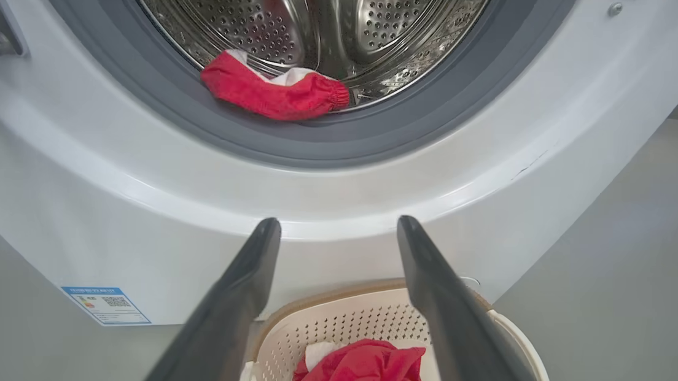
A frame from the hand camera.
[request] Estimate how far from the lens the garment at (276, 92) is. Round it.
[reply] About 27cm.
[request] Which is farther away in this picture, point (37, 334) or point (528, 94)?
[reply] Point (37, 334) lies farther out.
[request] From the camera, how far is point (491, 70)? Round it.
[reply] About 23cm from the camera.
